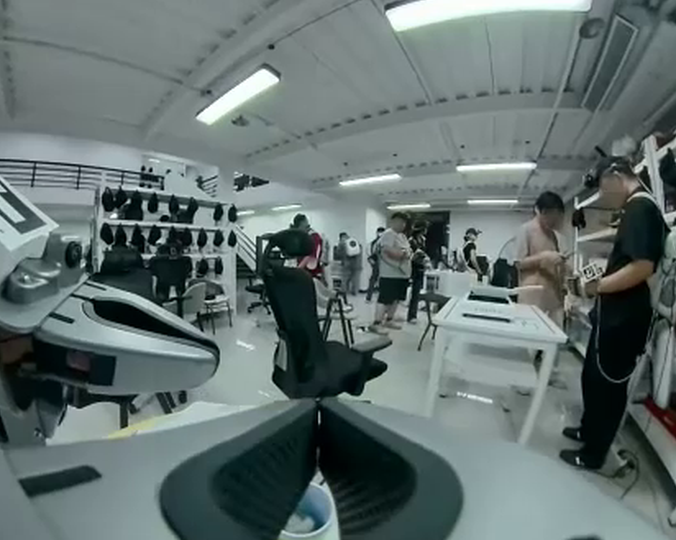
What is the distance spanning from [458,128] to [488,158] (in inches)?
49.45

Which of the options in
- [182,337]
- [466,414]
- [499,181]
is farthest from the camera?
[499,181]

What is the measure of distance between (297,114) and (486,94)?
228.7 cm

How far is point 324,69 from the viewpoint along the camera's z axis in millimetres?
2093

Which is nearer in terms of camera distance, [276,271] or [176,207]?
[276,271]

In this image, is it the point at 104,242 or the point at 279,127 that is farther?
the point at 279,127

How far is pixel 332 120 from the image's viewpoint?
3.14 meters

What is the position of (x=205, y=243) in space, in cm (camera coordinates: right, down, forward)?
(-196.3, -40.6, 337.9)

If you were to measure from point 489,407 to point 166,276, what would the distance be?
3.46m

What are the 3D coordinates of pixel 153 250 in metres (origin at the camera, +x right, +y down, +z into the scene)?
(-2.350, -0.272, 2.675)

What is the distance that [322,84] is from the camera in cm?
233.1

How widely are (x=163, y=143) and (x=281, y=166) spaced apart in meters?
2.15

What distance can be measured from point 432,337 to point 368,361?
2.41 m

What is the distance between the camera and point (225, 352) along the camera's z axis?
242.7 cm

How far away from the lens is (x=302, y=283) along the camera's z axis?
0.99 meters

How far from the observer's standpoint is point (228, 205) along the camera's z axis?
3615 millimetres

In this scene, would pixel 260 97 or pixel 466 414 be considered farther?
pixel 260 97

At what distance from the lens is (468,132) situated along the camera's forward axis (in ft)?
10.26

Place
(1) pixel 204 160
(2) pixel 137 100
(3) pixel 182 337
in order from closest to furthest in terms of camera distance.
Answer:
(3) pixel 182 337 → (2) pixel 137 100 → (1) pixel 204 160

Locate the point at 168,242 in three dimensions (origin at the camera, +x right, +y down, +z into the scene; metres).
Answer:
(-2.241, -0.389, 2.842)

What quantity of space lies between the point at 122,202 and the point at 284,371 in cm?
287.0

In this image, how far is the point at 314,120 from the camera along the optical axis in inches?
123.29

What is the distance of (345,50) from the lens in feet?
5.95
